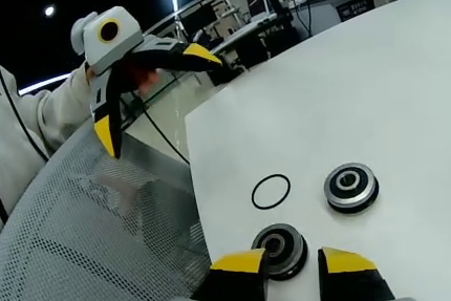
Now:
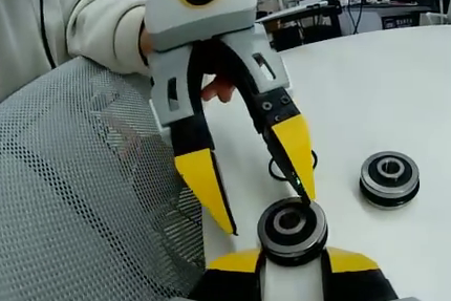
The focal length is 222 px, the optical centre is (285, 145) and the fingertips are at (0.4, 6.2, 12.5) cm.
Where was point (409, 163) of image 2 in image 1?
[364, 170]
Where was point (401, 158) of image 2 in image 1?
[356, 168]
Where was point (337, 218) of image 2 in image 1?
[314, 234]
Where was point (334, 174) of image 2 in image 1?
[304, 195]
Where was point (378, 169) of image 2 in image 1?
[337, 185]
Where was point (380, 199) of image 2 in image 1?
[346, 209]
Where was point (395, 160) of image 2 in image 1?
[351, 172]
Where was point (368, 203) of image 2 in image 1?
[338, 214]
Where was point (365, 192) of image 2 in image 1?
[332, 206]
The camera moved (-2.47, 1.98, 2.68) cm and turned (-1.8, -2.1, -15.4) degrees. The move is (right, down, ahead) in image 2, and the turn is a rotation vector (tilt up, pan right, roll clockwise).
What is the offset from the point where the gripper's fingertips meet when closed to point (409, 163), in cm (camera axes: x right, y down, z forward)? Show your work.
Match in image 1: (364, 170)
Lens distortion: too large to triangulate
Depth by eye ≈ 13.7 cm
Right of the camera ≈ 8.6 cm
Down from the camera ≈ 1.2 cm
Offset = (right, down, depth) - fingertips = (8.6, 1.2, 13.7) - (0.4, 6.2, 12.5) = (8.2, -5.0, 1.2) cm
Would the fingertips close on that exact spot? no
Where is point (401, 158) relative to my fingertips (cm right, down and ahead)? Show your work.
Match in image 1: (356, 168)
Lens distortion: too large to triangulate
Depth by eye ≈ 14.3 cm
Right of the camera ≈ 8.2 cm
Down from the camera ≈ 0.9 cm
Offset = (right, down, depth) - fingertips = (8.2, 0.9, 14.3) - (0.4, 6.2, 12.5) = (7.8, -5.3, 1.8) cm
Would the fingertips close on that exact spot? no
